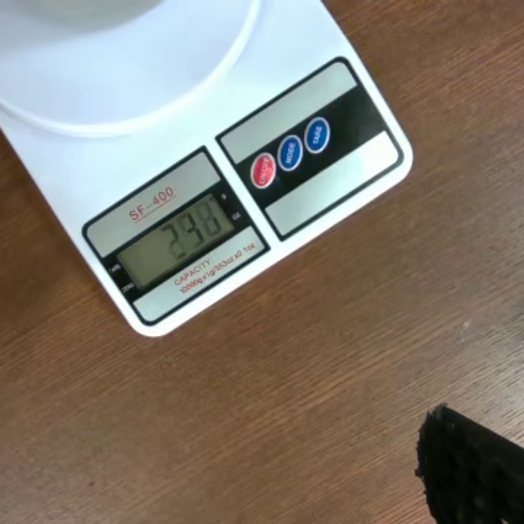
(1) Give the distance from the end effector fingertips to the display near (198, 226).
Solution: 12.9 centimeters
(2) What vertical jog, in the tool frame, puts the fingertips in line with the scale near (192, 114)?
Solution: 3.9 centimeters up
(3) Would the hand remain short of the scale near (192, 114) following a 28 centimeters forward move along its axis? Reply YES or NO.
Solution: NO
